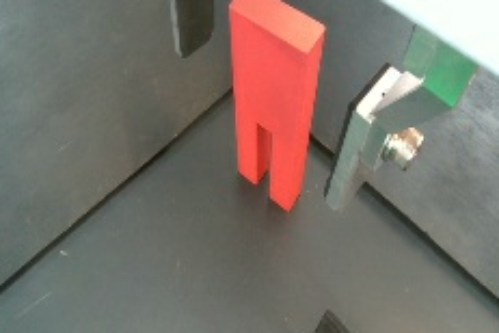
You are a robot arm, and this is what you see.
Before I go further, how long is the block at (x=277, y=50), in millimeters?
~148 mm
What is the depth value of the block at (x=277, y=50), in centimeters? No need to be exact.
~23 cm
